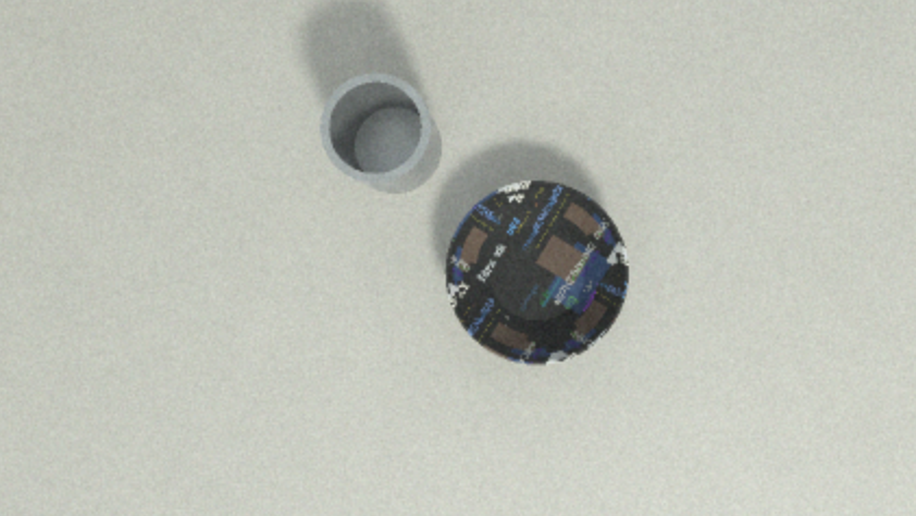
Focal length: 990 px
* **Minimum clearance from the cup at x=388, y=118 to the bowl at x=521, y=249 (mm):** 35
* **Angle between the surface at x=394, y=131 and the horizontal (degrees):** 0
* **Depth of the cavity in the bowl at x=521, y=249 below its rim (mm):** 28
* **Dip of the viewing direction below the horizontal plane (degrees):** 85
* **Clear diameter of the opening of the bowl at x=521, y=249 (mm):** 104
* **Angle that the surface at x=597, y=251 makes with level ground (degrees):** 47
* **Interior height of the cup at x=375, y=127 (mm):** 71
